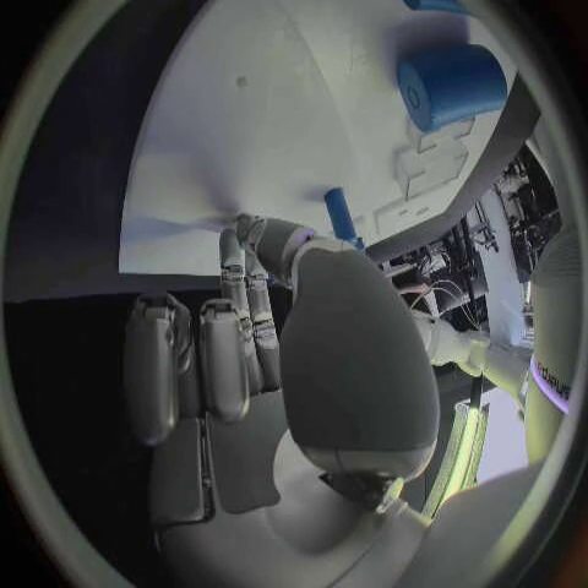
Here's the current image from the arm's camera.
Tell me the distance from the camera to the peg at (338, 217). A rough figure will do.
about 11 cm
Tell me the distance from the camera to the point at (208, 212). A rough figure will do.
about 11 cm
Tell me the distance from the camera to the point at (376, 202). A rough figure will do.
about 17 cm
